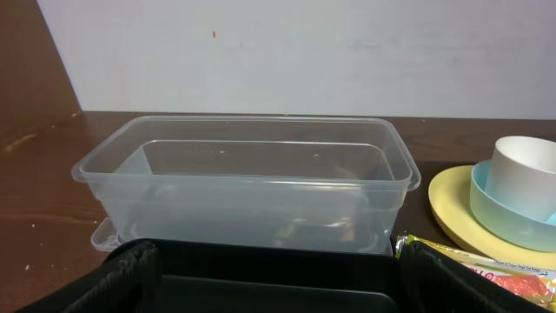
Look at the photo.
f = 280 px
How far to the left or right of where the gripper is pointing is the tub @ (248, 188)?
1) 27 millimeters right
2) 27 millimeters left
2
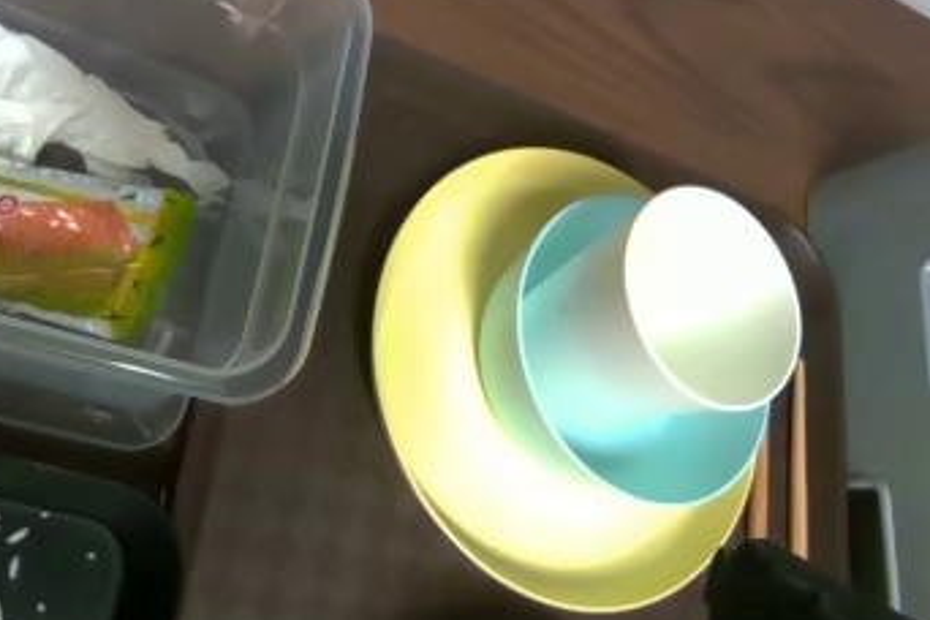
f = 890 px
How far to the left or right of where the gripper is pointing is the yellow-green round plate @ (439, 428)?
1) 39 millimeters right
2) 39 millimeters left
1
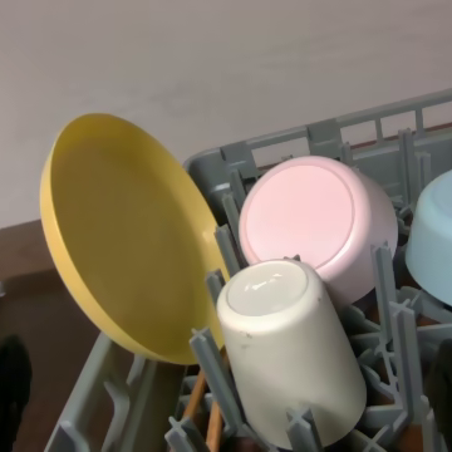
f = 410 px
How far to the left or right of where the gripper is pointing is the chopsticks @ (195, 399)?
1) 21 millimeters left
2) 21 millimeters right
1
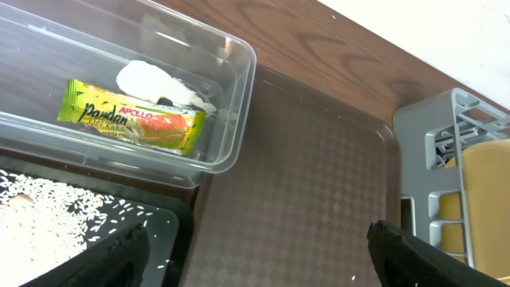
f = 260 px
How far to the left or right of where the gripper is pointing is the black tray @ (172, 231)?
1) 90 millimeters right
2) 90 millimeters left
2
